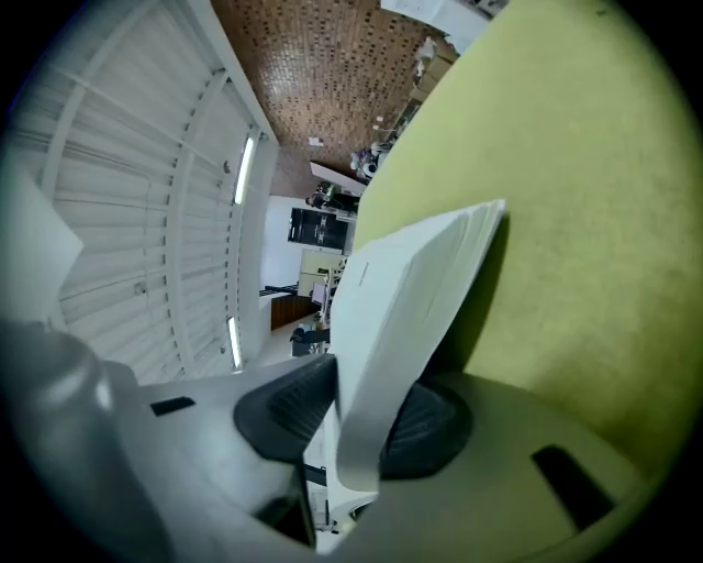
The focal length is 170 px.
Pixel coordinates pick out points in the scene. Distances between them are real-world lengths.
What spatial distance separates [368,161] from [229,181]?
284.5 cm

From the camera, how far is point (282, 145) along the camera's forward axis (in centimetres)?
335.4

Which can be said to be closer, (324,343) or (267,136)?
(324,343)

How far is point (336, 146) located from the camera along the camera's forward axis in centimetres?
330.4

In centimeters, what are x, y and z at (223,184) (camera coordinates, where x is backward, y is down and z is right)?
(-237.0, -170.7, -239.2)

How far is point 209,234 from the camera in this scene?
2.343 metres

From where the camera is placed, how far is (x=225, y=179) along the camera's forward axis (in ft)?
7.874

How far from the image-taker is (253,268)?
12.517 feet

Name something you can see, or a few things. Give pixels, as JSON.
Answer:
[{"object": "mat", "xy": [582, 219]}]

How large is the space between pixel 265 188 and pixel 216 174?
1416 millimetres

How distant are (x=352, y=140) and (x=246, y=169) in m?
2.208

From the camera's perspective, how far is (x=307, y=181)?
19.122 feet

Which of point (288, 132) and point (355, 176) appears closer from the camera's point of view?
point (288, 132)

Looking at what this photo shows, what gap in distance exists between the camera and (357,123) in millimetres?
2428

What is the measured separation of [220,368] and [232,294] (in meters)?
1.768

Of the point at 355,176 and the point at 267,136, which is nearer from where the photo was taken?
the point at 267,136

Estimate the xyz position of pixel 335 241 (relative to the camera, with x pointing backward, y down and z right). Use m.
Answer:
(-9.035, -1.968, -0.999)

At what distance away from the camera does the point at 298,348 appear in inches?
126.84
